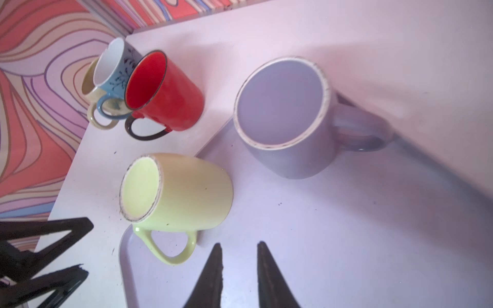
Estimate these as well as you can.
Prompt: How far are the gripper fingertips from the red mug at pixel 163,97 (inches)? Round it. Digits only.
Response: 8

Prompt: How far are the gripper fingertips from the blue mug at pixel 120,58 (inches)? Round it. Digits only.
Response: 12

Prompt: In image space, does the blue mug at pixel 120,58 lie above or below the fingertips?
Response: above

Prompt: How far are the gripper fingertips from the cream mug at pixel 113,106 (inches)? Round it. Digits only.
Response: 15

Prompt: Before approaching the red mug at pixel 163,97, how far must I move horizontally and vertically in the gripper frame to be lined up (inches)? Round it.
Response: 4 left / 2 up

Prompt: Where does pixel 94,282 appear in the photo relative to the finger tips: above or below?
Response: below

